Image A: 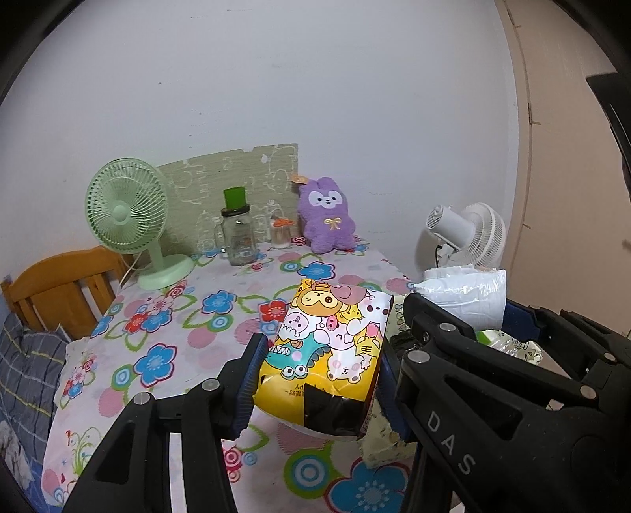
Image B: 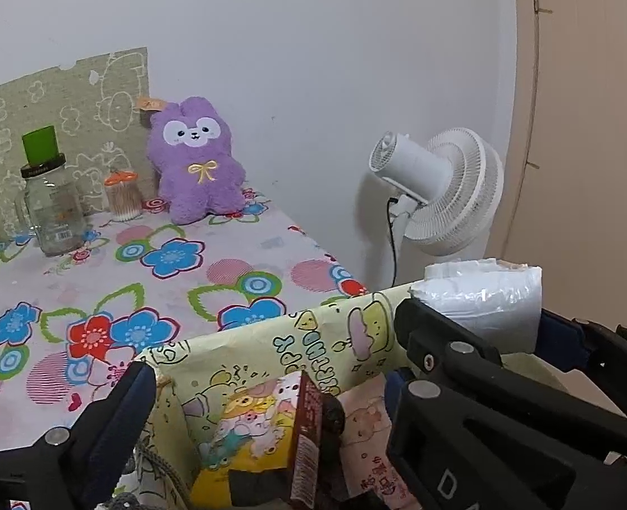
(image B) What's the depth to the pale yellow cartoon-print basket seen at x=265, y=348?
approximately 172 millimetres
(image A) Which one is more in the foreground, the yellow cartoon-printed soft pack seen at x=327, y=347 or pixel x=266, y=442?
the yellow cartoon-printed soft pack seen at x=327, y=347
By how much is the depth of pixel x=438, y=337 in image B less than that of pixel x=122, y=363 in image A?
187 millimetres
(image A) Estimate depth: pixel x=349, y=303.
approximately 117 millimetres
